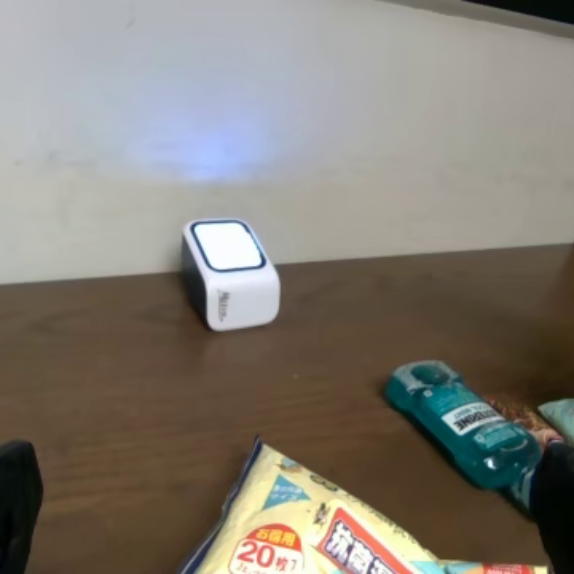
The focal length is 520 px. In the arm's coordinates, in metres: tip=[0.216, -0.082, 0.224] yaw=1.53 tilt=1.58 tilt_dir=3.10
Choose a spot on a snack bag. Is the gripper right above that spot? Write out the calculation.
Snack bag: pixel (295, 526)
Where the gripper would land: below the picture
Offset right in the picture ≈ 0.035 m
Offset up in the picture ≈ 0.134 m
Picture right, in the arm's axes = (cos(yaw), sin(yaw)) = (cos(1.53), sin(1.53)) = (0.041, 0.999)
Picture up, in the arm's axes = (-sin(yaw), cos(yaw)) = (-0.999, 0.041)
Move = offset right × picture right + offset up × picture up = 0.035 × (0.041, 0.999) + 0.134 × (-0.999, 0.041) = (-0.132, 0.040) m
New position = tip + move = (0.216, -0.082) + (-0.132, 0.040) = (0.084, -0.042) m
Distance to move = √((-0.132)² + 0.040²) = 0.138 m
Lined up (within 0.02 m)? 0.138 ≥ 0.02, so no
